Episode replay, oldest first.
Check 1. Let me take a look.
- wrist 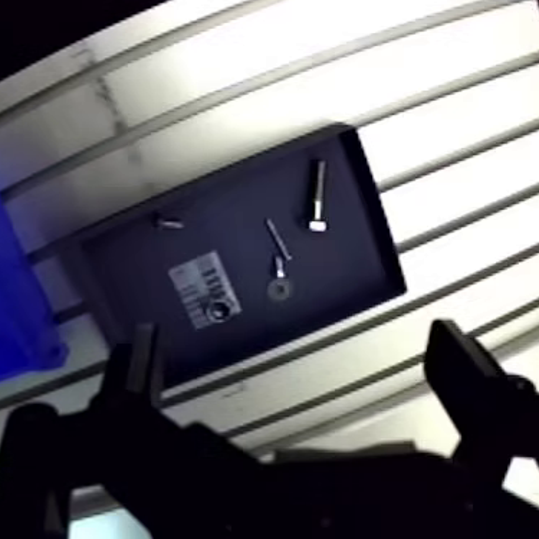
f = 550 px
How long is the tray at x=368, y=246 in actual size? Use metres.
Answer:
Best guess, 0.208 m.
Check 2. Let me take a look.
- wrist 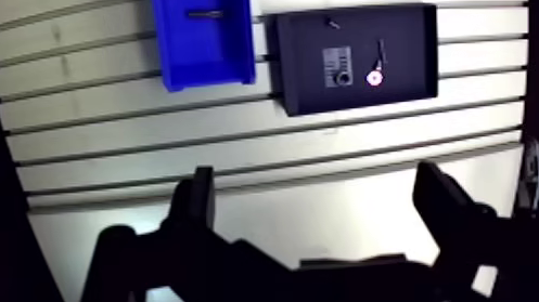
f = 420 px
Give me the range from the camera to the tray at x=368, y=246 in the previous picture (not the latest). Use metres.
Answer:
Roughly 0.384 m.
